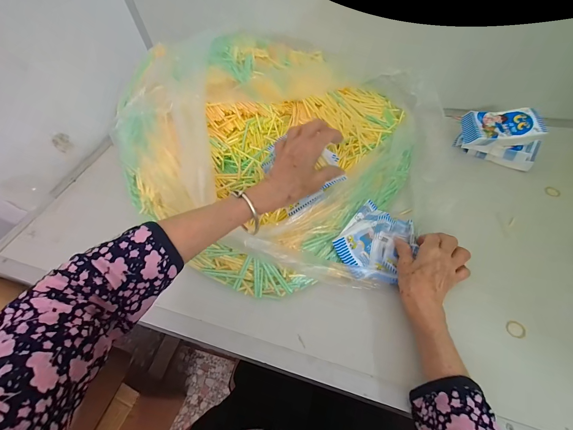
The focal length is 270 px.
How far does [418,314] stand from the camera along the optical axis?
12.76 inches

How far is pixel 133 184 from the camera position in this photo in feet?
1.457

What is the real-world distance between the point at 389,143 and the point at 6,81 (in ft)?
2.761

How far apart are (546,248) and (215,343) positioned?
52.2 cm

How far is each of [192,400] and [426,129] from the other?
36.12 inches

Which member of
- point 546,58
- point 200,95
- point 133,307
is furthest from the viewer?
point 546,58

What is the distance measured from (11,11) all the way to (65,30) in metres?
0.130

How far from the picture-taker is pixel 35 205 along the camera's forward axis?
1.774ft

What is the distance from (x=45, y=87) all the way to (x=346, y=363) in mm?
921

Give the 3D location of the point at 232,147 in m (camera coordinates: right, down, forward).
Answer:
(-0.099, -0.124, 0.490)

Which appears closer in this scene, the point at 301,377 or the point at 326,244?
the point at 301,377

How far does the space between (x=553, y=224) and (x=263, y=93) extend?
21.69 inches

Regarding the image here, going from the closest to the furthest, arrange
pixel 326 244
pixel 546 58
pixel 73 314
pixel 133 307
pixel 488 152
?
pixel 73 314, pixel 133 307, pixel 326 244, pixel 488 152, pixel 546 58

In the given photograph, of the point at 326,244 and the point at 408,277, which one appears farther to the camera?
the point at 326,244

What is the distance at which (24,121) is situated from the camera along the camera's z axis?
0.654 m

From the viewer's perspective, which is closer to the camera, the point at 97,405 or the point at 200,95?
the point at 200,95

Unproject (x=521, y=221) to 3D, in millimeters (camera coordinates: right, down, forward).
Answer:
(401, 11, 455)

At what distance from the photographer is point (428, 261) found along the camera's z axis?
0.348 m

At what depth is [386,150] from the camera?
18.72 inches

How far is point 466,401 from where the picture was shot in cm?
26.4

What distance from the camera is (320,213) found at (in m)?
0.405

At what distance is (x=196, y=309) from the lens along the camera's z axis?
0.399 m

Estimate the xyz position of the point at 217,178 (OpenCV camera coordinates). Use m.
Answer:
(-0.116, -0.062, 0.452)
